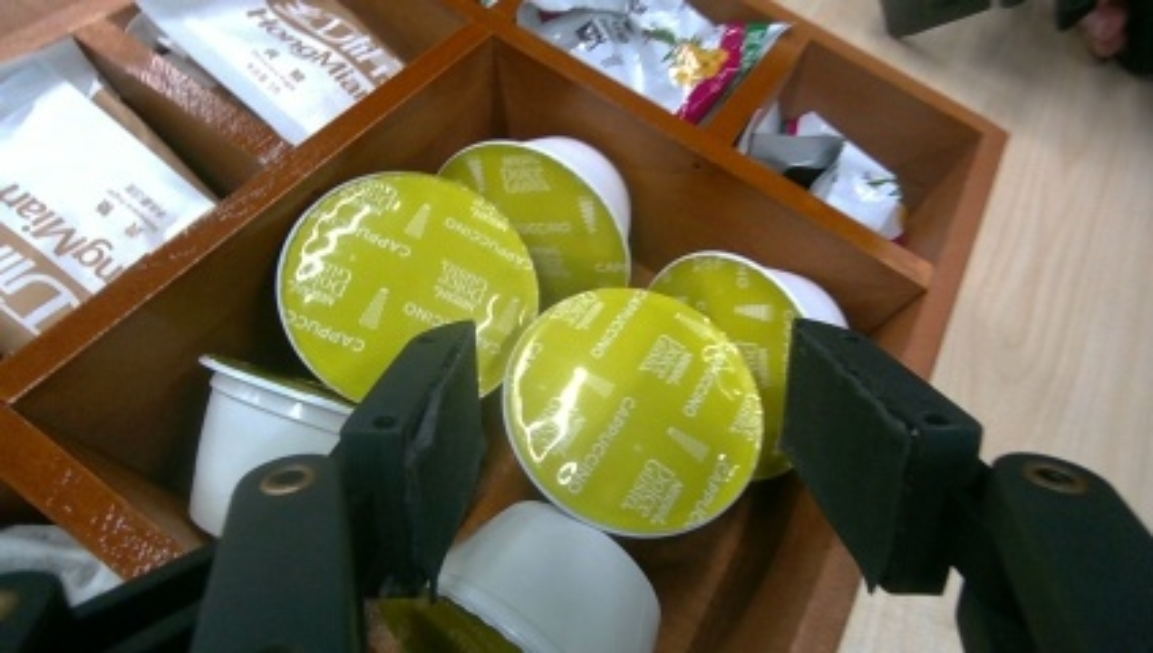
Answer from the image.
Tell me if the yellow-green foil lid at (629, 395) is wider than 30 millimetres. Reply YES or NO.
YES
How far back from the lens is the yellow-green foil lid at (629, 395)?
The yellow-green foil lid at (629, 395) sits about 0.115 metres away.
